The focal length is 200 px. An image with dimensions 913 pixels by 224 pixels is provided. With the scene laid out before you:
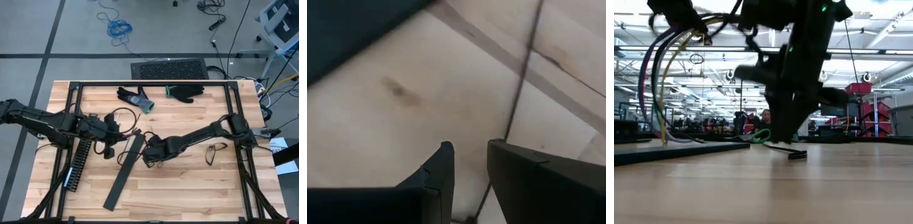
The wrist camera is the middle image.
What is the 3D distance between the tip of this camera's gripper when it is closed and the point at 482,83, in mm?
40

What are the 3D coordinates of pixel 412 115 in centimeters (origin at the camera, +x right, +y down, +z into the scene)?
(-2.8, 0.3, 12.6)

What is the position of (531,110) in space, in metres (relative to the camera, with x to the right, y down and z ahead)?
(0.044, -0.001, 0.121)

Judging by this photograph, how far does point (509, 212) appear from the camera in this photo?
0.244ft

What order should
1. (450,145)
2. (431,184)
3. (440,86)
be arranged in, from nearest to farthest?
(431,184)
(450,145)
(440,86)

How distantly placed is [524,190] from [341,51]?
13.2cm

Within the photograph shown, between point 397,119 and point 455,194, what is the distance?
6.0cm

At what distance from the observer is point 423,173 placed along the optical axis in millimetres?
68

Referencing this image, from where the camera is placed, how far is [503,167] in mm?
80

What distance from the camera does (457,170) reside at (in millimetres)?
125

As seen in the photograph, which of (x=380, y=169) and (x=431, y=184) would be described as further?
(x=380, y=169)

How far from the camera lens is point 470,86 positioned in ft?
0.405

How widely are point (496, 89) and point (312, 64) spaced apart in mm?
120

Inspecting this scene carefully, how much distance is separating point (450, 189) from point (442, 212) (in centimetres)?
2.0

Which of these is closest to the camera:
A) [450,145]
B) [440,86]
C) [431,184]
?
[431,184]

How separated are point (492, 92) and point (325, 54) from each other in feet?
0.364

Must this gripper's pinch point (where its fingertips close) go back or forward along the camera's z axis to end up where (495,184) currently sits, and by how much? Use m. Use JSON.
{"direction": "back", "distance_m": 0.021}

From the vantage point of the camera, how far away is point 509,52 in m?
0.121

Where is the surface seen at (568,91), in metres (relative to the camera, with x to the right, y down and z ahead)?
(0.066, -0.012, 0.120)

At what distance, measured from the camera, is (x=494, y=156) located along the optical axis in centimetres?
9.0

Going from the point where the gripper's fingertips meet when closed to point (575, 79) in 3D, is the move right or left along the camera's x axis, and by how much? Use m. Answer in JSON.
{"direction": "right", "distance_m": 0.062}

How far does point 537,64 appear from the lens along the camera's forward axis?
0.120 m

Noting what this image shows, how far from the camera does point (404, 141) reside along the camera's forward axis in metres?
0.127

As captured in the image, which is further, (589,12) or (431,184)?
(589,12)

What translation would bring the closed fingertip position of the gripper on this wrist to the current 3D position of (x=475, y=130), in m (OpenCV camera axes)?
(0.004, -0.008, 0.015)

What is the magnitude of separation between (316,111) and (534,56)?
14.3 cm
